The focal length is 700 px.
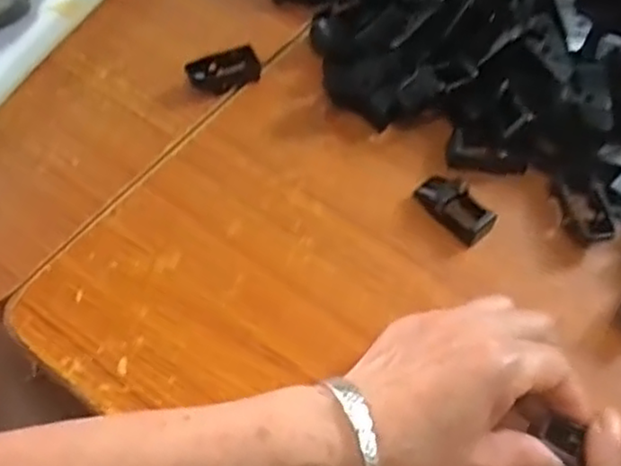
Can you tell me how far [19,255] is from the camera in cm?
41.2

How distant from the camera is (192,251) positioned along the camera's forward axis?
1.383 feet

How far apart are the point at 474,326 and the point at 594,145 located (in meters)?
0.17

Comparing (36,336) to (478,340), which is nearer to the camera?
(478,340)

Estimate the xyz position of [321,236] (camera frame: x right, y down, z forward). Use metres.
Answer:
(0.006, 0.002, 0.428)

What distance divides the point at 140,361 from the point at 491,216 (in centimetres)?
21.9

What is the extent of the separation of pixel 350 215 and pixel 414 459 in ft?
0.55

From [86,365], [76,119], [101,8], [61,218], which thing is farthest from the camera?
[101,8]

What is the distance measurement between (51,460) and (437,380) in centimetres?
17.0

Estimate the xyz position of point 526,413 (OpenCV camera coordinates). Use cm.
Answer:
(11.1, 9.3, 36.8)

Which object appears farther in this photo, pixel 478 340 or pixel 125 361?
pixel 125 361

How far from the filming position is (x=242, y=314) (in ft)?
1.32

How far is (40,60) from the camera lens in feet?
1.62

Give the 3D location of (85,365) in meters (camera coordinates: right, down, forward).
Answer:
(-0.124, 0.073, 0.380)

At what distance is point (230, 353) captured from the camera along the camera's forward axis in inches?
15.41

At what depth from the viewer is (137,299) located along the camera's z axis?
1.324 ft

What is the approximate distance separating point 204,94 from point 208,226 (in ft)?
0.35

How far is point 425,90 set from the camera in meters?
0.44

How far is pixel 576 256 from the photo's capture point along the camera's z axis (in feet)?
1.40

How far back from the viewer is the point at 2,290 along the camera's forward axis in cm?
40.1

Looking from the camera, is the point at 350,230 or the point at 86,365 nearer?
the point at 86,365

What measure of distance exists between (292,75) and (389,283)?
17.1 cm

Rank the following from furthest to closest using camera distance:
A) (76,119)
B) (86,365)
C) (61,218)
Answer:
(76,119) > (61,218) > (86,365)
